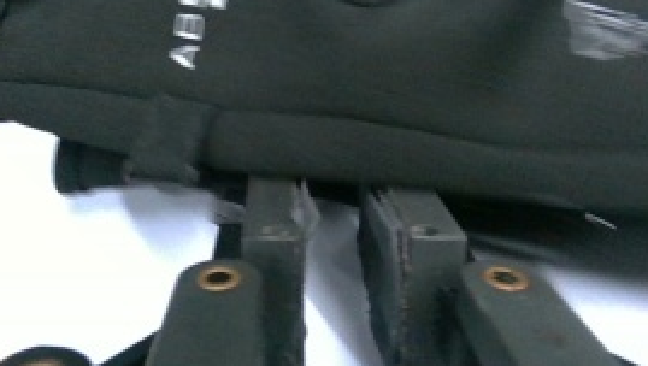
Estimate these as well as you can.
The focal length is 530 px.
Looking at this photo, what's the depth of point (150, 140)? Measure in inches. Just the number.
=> 3.9
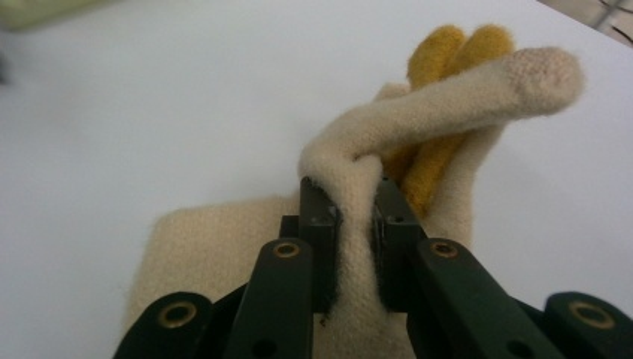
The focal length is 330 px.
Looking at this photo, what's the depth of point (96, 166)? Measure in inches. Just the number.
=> 7.4
